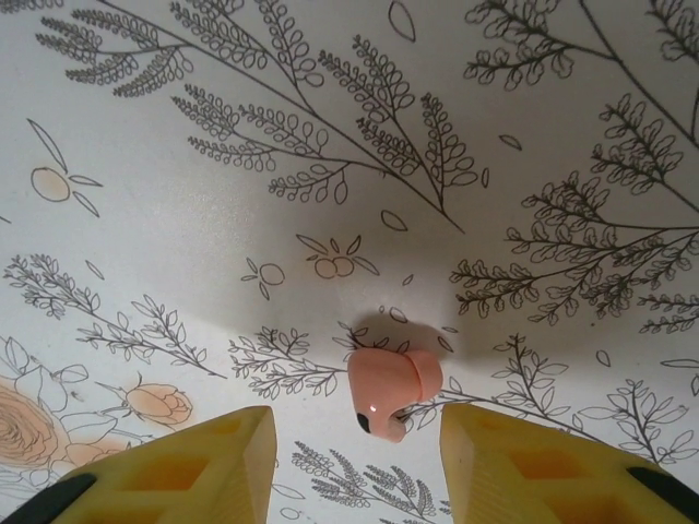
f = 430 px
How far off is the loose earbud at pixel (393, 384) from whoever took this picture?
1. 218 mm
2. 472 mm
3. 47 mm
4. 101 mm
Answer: 4.
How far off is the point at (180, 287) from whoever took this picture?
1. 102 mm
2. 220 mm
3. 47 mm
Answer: 1.
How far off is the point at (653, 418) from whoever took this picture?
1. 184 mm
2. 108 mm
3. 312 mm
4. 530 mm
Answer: 2.
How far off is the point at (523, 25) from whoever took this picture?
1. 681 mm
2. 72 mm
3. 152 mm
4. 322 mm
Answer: 2.
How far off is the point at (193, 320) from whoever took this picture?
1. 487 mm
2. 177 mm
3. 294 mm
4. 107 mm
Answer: 4.
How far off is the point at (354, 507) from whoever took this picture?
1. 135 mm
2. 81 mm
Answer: 1.
